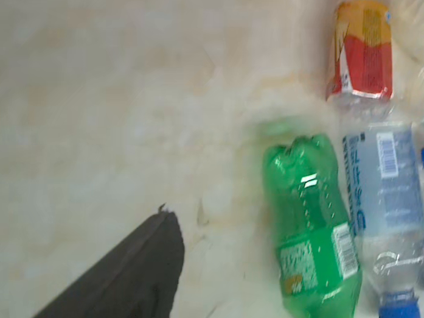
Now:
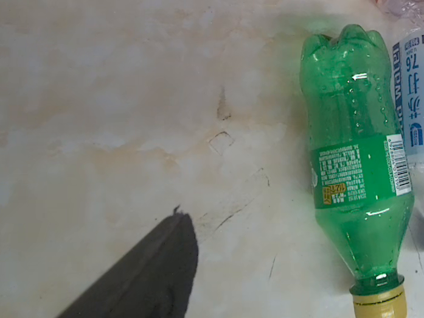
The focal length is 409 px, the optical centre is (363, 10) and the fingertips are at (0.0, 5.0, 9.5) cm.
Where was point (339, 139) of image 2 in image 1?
[295, 236]
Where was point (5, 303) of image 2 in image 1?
out of view
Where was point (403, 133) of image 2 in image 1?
[350, 220]
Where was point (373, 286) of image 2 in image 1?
out of view
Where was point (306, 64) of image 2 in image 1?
[267, 170]
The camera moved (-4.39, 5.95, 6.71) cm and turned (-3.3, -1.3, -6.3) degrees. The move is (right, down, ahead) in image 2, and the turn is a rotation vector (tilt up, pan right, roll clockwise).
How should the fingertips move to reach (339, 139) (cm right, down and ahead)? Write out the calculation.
In image 1: (295, 236)
Lens distortion: small, but non-square pixels can throw off triangulation
Depth by eye ≈ 23.5 cm
Right of the camera ≈ -1.4 cm
Down from the camera ≈ 7.0 cm
Offset = (right, down, depth) − fingertips = (-1.4, 7.0, 23.5) − (0.0, 5.0, 9.5) = (-1.4, 2.0, 14.0) cm
Would closing now pinch that exact spot? no
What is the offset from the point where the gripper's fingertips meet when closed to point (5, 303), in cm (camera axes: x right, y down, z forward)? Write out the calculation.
In image 1: out of view, so can't triangulate
Depth by eye ≈ 20.9 cm
Right of the camera ≈ -18.4 cm
Down from the camera ≈ 14.1 cm
Offset = (right, down, depth) − fingertips = (-18.4, 14.1, 20.9) − (0.0, 5.0, 9.5) = (-18.4, 9.1, 11.4) cm
Would closing now pinch that exact spot? no
